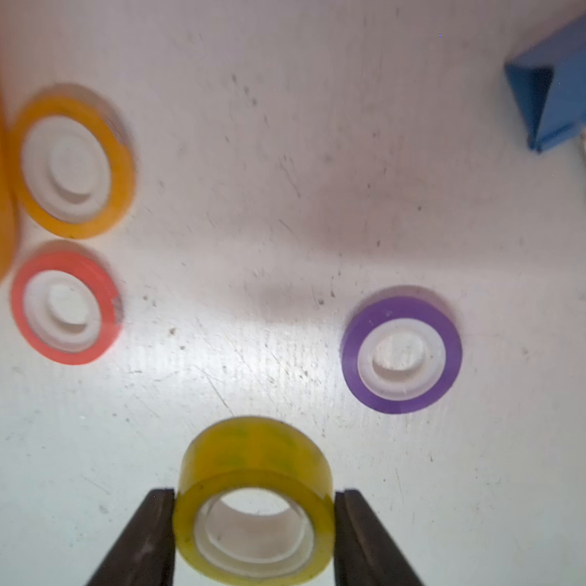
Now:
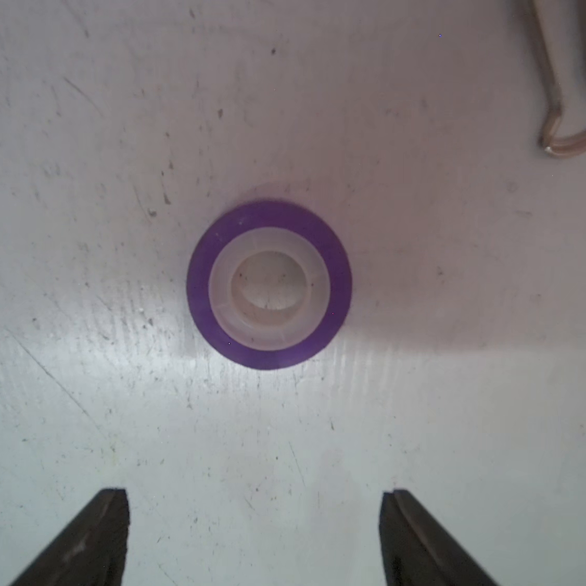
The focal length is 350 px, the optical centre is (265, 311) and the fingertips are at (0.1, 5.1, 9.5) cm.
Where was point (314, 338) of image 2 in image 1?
[428, 394]
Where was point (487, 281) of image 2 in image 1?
[562, 360]
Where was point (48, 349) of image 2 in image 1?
[229, 388]
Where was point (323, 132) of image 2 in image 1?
[448, 257]
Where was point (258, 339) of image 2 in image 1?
[386, 391]
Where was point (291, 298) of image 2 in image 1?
[411, 362]
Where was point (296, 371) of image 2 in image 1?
[409, 415]
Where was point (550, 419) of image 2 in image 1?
out of view
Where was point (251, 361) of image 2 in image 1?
[379, 407]
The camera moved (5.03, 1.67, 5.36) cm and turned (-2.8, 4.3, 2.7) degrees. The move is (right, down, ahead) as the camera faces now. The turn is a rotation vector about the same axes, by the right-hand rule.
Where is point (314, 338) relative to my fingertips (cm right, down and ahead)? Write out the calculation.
Same point in image 1: (428, 394)
Lens distortion: small
Corrected for the turn = (428, 394) rotated by (2.8, -4.3, -2.7) degrees = (399, 367)
Disparity in x = 399 - 314 = 85 px
Pixels from centre = 399 - 265 = 134 px
Depth = (focal length * move right - pixels from centre * move ahead) / disparity = (350 * 5.03 - 134 * 5.36) / 85 = (1760.5 - 718.24) / 85 = 1042.26 / 85 = 12.3 cm
Right of the camera = (x - centre x) * depth / focal length = (314 - 265) * 12.3 / 350 = 1.7 cm
Down from the camera = (y - centre y) * depth / focal length = (338 - 311) * 12.3 / 350 = 0.9 cm
Offset = (right, down, depth) - fingertips = (1.7, 0.9, 12.3) - (0.1, 5.1, 9.5) = (1.6, -4.2, 2.8) cm
Would closing now pinch that exact spot? no
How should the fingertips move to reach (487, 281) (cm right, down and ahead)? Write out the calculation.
Same point in image 1: (562, 360)
Lens distortion: small, but non-square pixels can throw off triangulation
Estimated depth ≈ 12.4 cm
Right of the camera = (x - centre x) * depth / focal length = (487 - 265) * 12.4 / 350 = 7.9 cm
Down from the camera = (y - centre y) * depth / focal length = (281 - 311) * 12.4 / 350 = -1.1 cm
Offset = (right, down, depth) - fingertips = (7.9, -1.1, 12.4) - (0.1, 5.1, 9.5) = (7.8, -6.2, 2.9) cm
Would closing now pinch that exact spot? no
